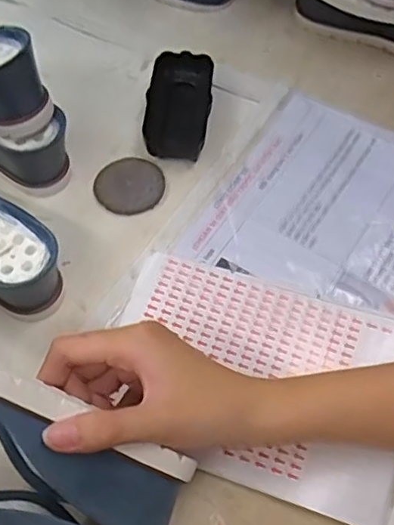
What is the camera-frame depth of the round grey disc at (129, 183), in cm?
49.9
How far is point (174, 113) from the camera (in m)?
0.516
